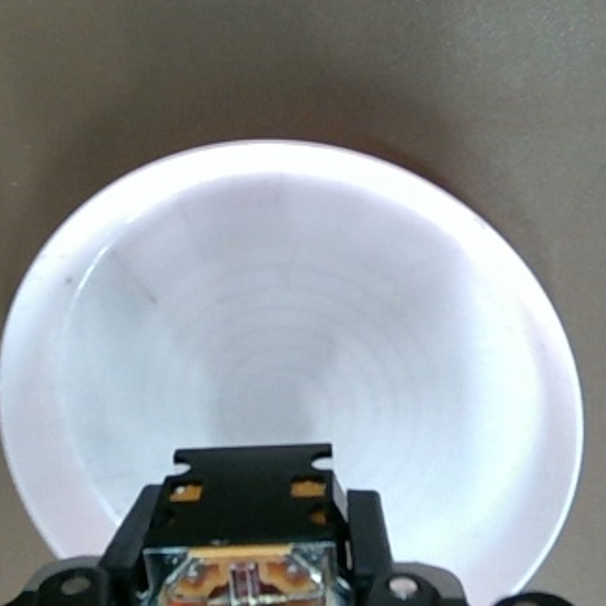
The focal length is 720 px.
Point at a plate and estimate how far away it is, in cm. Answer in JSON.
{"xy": [247, 293], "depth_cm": 22.7}
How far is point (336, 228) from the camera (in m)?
0.215
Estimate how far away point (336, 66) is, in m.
0.209
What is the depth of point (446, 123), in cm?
21.1
